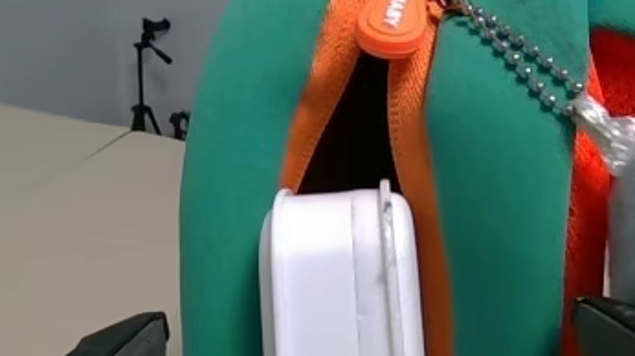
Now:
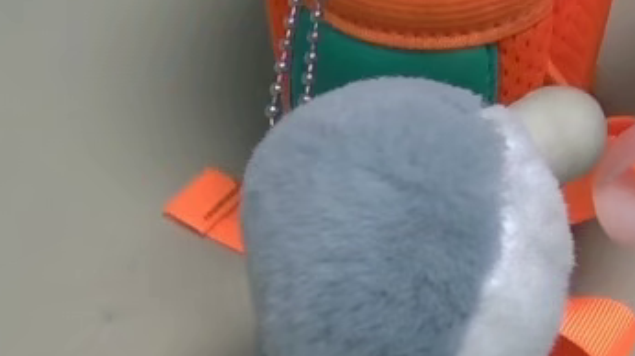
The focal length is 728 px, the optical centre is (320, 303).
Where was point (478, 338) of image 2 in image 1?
out of view
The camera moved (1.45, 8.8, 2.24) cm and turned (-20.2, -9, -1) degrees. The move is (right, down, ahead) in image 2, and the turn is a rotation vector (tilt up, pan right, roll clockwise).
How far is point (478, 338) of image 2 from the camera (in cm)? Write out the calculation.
In image 1: out of view, so can't triangulate
Depth ≈ 8.4 cm
